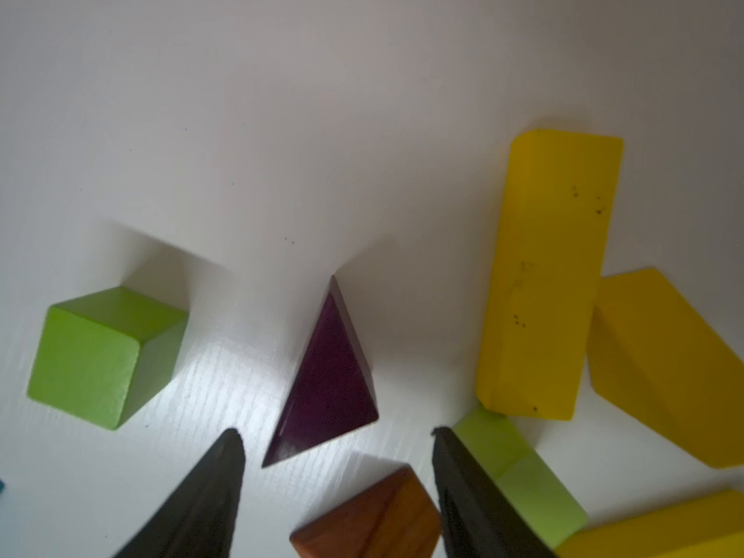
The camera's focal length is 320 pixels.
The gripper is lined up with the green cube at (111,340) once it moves 70 millimetres left and 24 millimetres up.
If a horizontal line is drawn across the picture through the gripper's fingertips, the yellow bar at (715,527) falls below it.
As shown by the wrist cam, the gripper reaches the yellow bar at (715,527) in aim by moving down.
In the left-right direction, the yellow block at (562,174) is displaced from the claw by 77 millimetres right.
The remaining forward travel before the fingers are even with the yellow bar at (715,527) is 6 millimetres.
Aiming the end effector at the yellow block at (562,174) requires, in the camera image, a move up.
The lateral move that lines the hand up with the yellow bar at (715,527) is 144 millimetres right.
